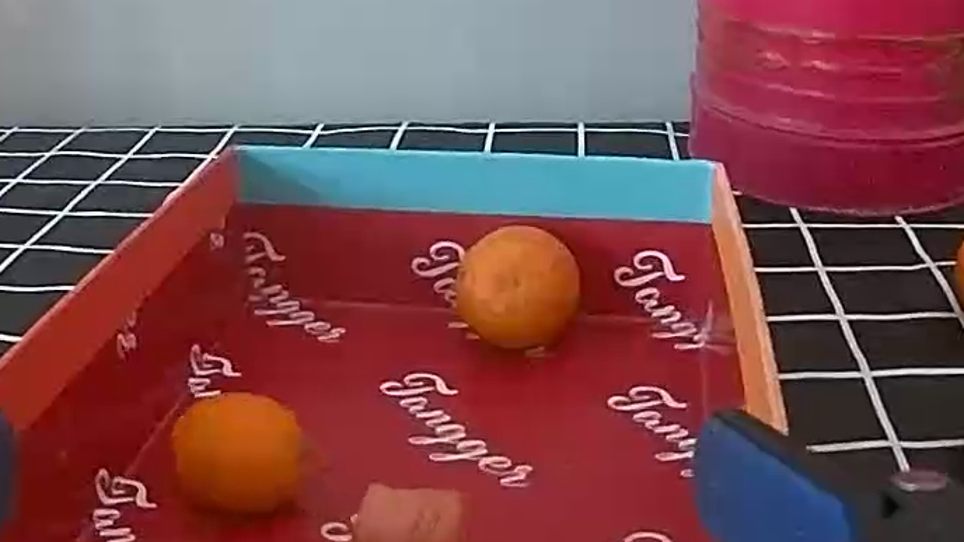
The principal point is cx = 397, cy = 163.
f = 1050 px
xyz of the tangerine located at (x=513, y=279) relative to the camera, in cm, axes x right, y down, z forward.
(4.6, 3.4, 31.7)
